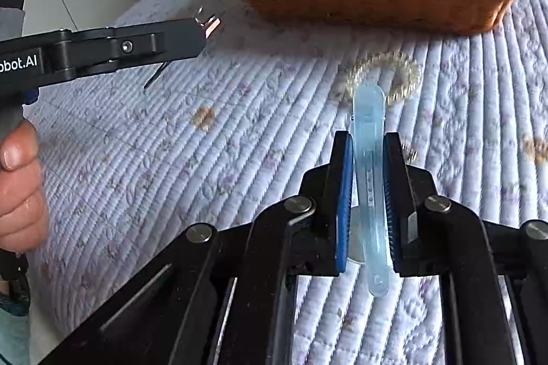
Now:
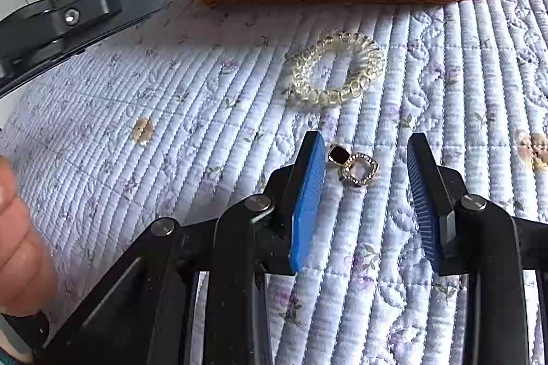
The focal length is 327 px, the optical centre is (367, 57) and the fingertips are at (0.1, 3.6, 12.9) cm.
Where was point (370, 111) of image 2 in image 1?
[410, 113]
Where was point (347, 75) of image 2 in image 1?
[391, 85]
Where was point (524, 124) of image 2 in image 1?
[529, 129]
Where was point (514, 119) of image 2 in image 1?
[522, 125]
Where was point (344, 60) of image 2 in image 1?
[389, 73]
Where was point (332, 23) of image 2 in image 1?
[378, 43]
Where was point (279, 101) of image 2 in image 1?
[333, 101]
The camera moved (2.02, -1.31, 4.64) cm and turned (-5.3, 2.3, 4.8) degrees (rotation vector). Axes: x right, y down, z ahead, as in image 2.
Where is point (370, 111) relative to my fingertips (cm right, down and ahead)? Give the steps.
In image 1: (410, 113)
Lens distortion: small
Corrected for the turn = (410, 113) rotated by (5.3, -2.3, -4.8) degrees = (400, 79)
Parallax in y = 79 − 111 = -32 px
Pixels from centre = 79 − 57 = 22 px
Depth = (focal length × move down − pixels from centre × move ahead) / parallax = (327 × (-1.31) − 22 × 4.64) / (-32) = (-428.37 − 102.08) / (-32) = -530.45 / (-32) = 16.6 cm
Right of the camera = (x − centre x) × depth / focal length = (370 − 367) × 16.6 / 327 = 0.2 cm
Down from the camera = (y − centre y) × depth / focal length = (111 − 57) × 16.6 / 327 = 2.7 cm
Offset = (right, down, depth) − fingertips = (0.2, 2.7, 16.6) − (0.1, 3.6, 12.9) = (0.1, -0.9, 3.7) cm
Between the fingers? no
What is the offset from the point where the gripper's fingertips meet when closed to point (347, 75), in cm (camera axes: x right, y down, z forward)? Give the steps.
In image 1: (391, 85)
Lens distortion: small
Corrected for the turn = (391, 85) rotated by (5.3, -2.3, -4.8) degrees = (379, 53)
Parallax in x = 379 − 347 = 32 px
Pixels from centre = 379 − 367 = 12 px
Depth = (focal length × move right − pixels from centre × move ahead) / parallax = (327 × 2.02 − 12 × 4.64) / 32 = (660.54 − 55.68) / 32 = 604.86 / 32 = 18.9 cm
Right of the camera = (x − centre x) × depth / focal length = (347 − 367) × 18.9 / 327 = -1.2 cm
Down from the camera = (y − centre y) × depth / focal length = (75 − 57) × 18.9 / 327 = 1.0 cm
Offset = (right, down, depth) − fingertips = (-1.2, 1.0, 18.9) − (0.1, 3.6, 12.9) = (-1.3, -2.6, 6.0) cm
Between the fingers? no
